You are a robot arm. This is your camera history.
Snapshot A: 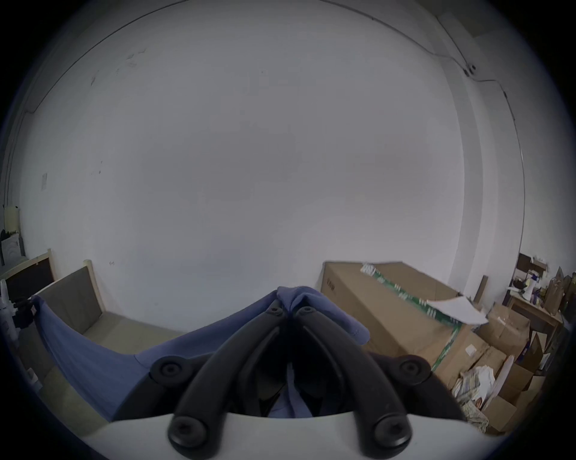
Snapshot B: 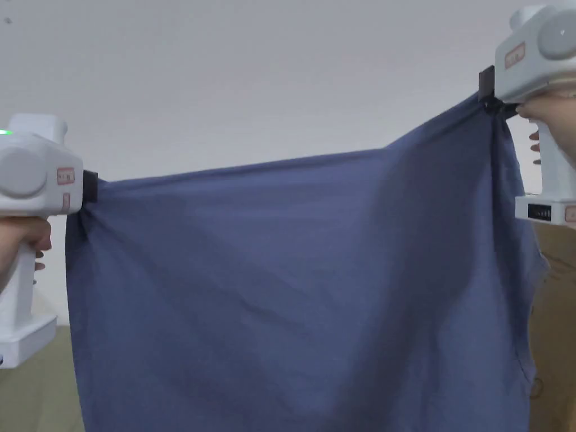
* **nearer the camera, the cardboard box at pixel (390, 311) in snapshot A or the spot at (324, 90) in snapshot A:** the cardboard box at pixel (390, 311) in snapshot A
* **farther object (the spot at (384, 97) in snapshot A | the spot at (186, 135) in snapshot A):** the spot at (384, 97) in snapshot A
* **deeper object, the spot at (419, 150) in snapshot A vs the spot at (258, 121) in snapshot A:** the spot at (419, 150) in snapshot A
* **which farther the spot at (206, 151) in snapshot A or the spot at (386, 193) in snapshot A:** the spot at (386, 193) in snapshot A
